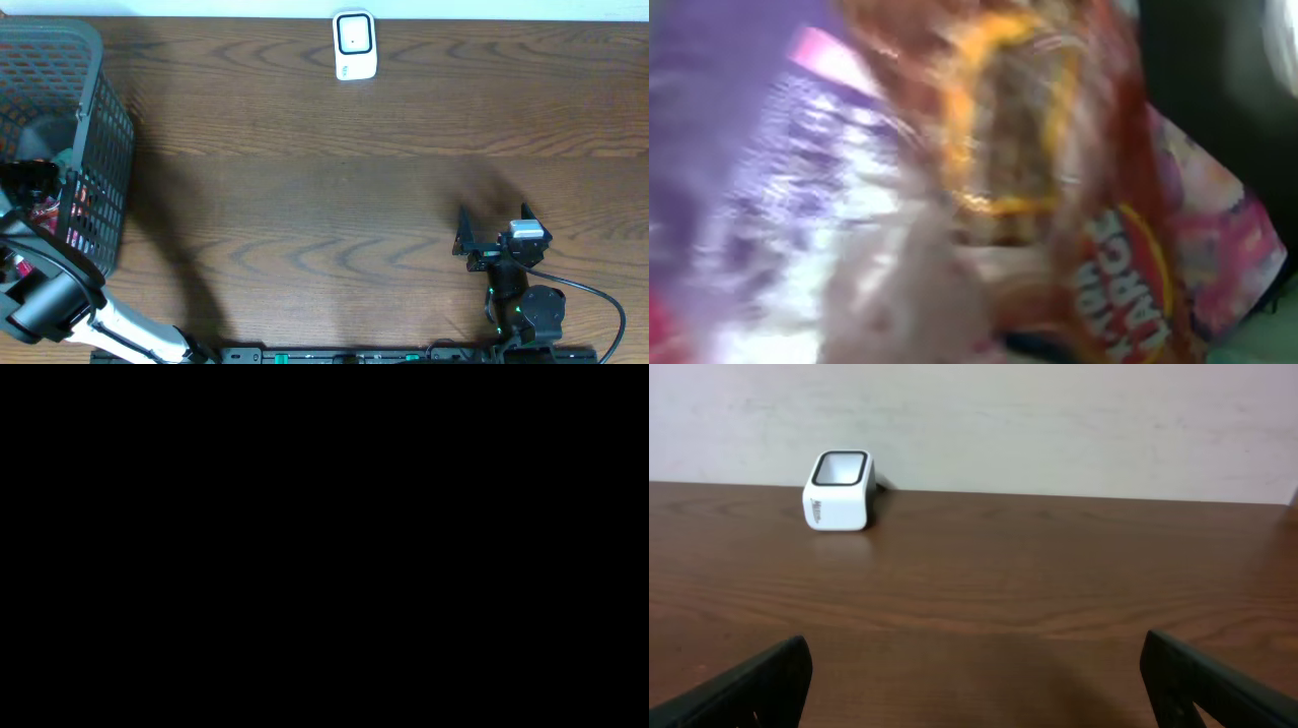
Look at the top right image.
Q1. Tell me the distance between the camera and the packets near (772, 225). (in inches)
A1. 3.9 inches.

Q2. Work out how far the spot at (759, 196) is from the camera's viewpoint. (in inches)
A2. 3.9 inches.

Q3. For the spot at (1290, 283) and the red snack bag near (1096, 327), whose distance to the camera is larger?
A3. The spot at (1290, 283).

